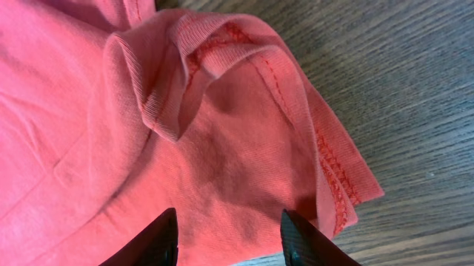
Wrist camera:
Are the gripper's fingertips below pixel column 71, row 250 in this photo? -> No.
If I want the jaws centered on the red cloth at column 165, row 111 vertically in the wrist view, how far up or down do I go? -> 1.6 inches up.
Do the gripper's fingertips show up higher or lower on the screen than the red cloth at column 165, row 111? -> Lower.
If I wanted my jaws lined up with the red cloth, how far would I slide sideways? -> 1.1 inches left.
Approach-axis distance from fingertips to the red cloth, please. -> Approximately 0.7 inches.
